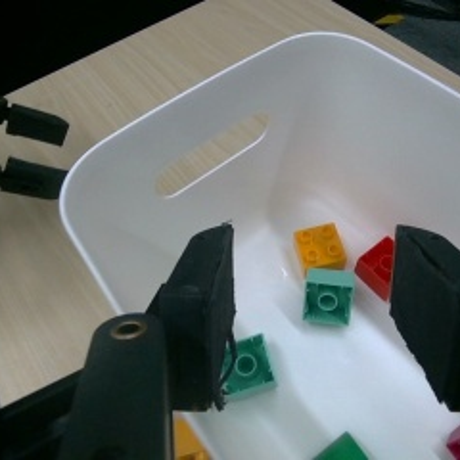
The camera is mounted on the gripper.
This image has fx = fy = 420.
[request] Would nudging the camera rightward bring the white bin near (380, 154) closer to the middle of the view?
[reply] yes
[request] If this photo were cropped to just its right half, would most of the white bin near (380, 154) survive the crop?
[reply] yes
